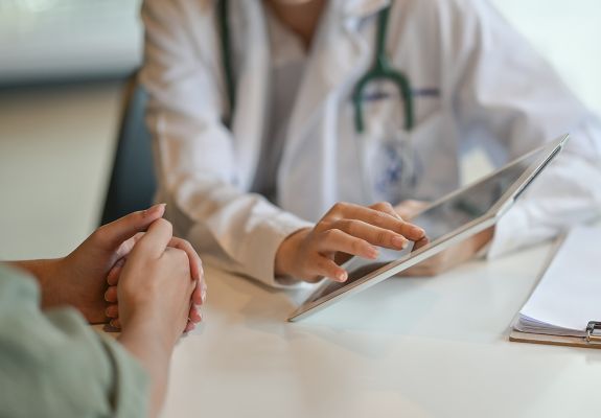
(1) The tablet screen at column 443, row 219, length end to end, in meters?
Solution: Roughly 0.197 m.
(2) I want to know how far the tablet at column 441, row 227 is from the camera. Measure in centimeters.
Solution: Approximately 91.3 cm.
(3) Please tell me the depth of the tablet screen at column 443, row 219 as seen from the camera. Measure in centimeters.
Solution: Around 92.8 cm.
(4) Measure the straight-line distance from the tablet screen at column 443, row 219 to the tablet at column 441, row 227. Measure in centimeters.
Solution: Looks like 1.7 cm.
